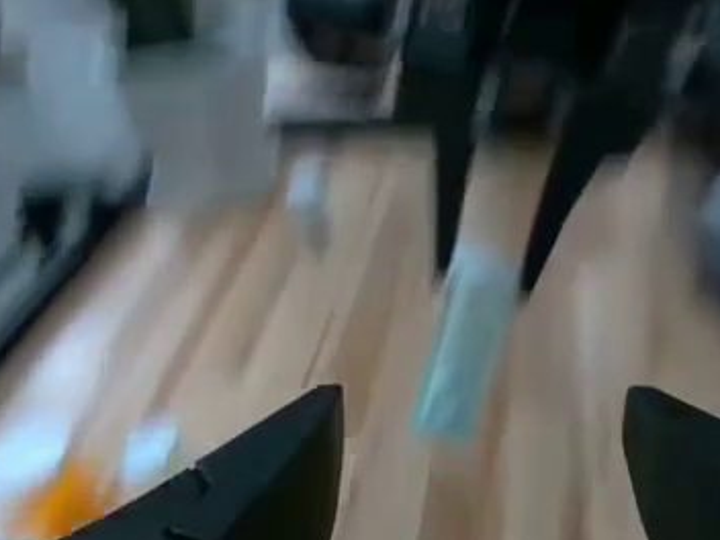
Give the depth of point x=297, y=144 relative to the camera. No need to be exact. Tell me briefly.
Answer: Maybe 0.75 metres.
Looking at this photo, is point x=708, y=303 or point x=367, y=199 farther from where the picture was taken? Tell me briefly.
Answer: Probably point x=367, y=199.
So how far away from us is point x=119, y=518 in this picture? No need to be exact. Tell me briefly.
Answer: That's 0.07 metres.
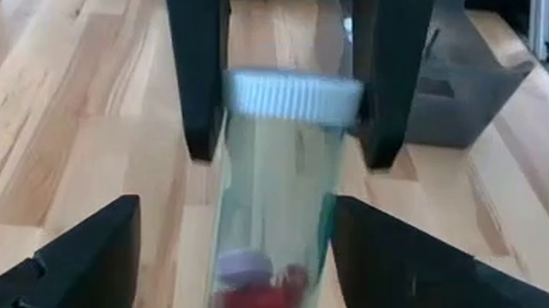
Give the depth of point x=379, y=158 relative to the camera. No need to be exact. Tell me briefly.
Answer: Maybe 0.11 metres.
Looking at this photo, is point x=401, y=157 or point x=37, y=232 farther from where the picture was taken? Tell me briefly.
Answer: Probably point x=401, y=157.
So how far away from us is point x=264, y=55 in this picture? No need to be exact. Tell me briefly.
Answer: That's 0.50 metres.
